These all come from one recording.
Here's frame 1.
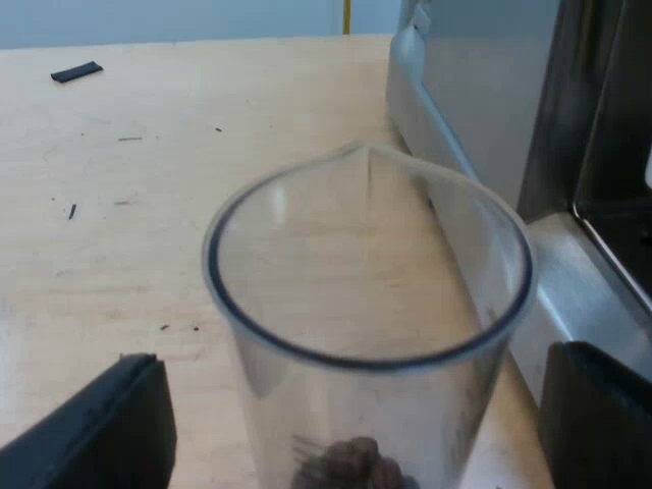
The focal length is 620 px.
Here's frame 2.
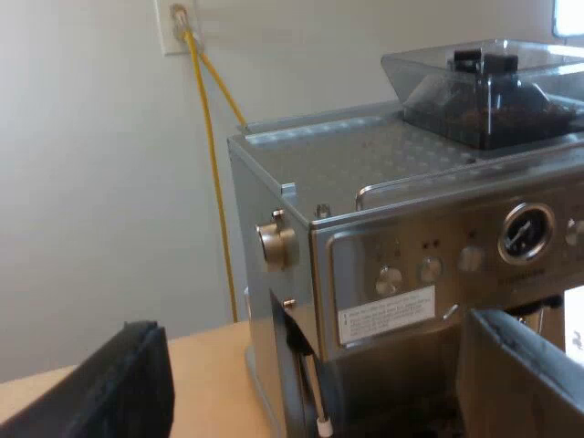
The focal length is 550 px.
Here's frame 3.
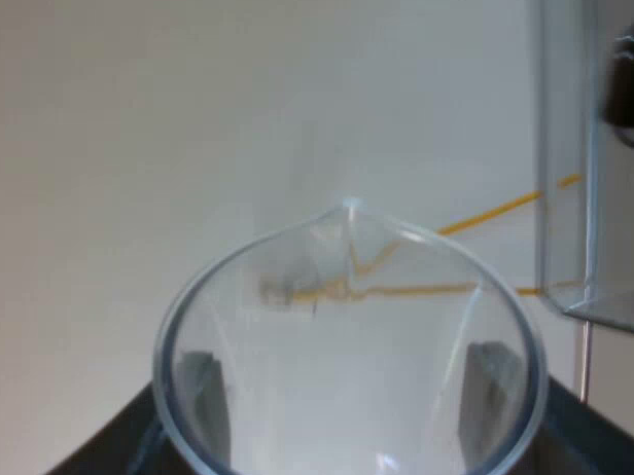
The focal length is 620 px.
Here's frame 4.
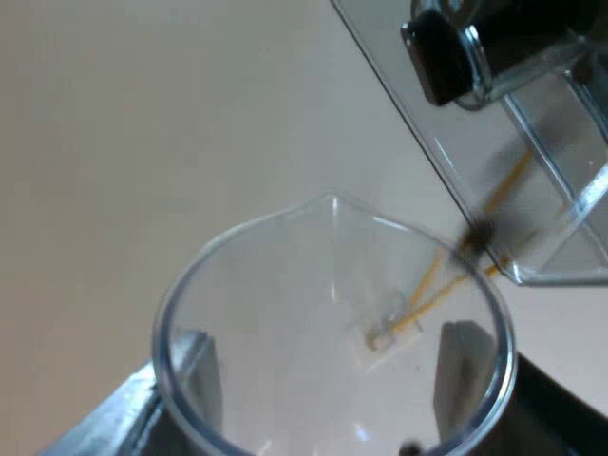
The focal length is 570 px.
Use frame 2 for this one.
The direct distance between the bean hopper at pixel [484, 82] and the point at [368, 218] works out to fifteen centimetres.
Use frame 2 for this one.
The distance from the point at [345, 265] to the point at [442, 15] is one hundred twelve centimetres.
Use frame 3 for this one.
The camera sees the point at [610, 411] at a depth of ninety centimetres.
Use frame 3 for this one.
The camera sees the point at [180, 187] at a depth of eighty-eight centimetres.
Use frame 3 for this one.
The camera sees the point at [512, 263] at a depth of ninety-four centimetres.
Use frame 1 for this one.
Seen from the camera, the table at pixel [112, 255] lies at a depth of twenty-seven centimetres.
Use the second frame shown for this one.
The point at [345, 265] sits thirty-three centimetres from the camera.
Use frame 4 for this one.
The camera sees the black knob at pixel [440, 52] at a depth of fourteen centimetres.
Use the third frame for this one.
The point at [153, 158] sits eighty-seven centimetres from the camera.
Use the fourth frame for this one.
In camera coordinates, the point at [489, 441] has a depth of nine centimetres.
